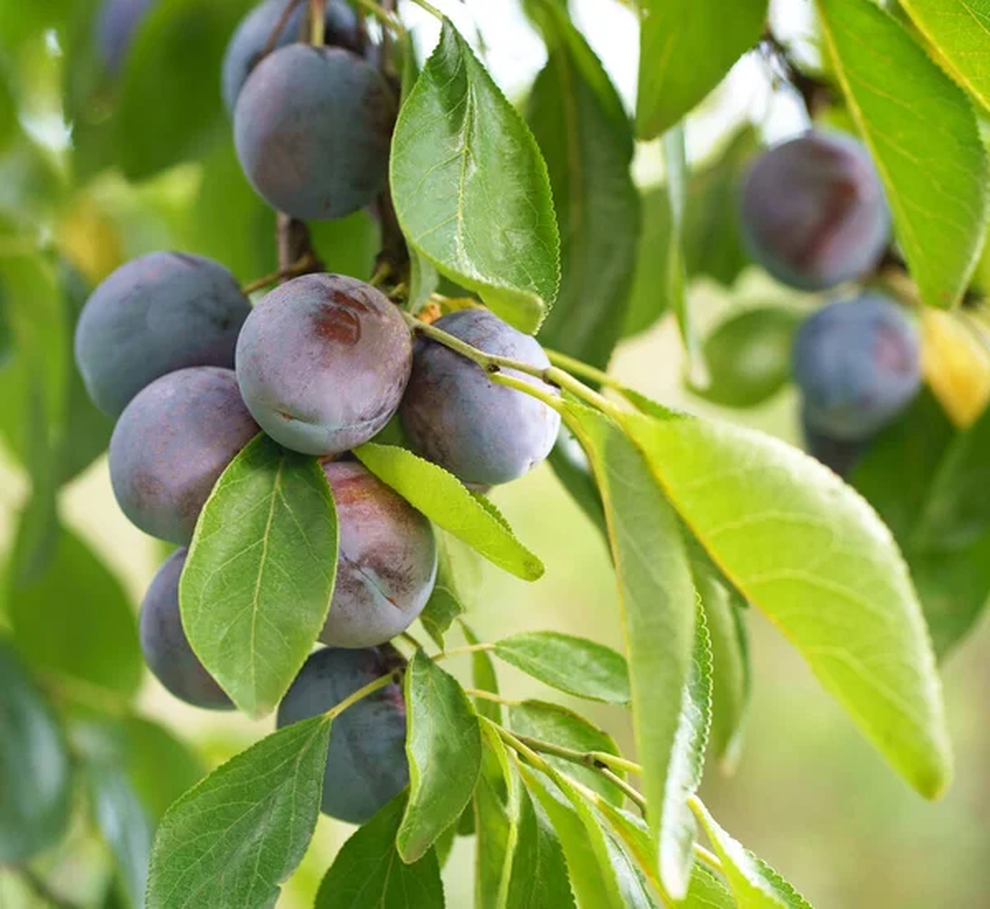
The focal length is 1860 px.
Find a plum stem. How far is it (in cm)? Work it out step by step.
Pixel: (365, 693)
Opposite edges: (325, 716), (405, 670)
Apparent span = √((405 - 325)² + (716 - 670)²) = 92 px
Real span ≈ 2.0 cm
Depth = focal length · real span / apparent span = 1860 · 2.0 / 92 = 40.4 cm
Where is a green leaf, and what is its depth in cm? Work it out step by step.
Pixel: (645, 594)
Opposite edges: (612, 423), (665, 881)
Apparent span = √((665 - 612)² + (881 - 423)²) = 461 px
Real span ≈ 8.2 cm
Depth = focal length · real span / apparent span = 1860 · 8.2 / 461 = 33.1 cm
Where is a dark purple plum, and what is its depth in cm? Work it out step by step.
Pixel: (324, 363)
Opposite edges: (292, 449), (355, 279)
Apparent span = √((355 - 292)² + (449 - 279)²) = 181 px
Real span ≈ 3.6 cm
Depth = focal length · real span / apparent span = 1860 · 3.6 / 181 = 37.0 cm
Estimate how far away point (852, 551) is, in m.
0.32
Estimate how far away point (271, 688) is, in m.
0.35
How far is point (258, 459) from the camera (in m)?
0.38
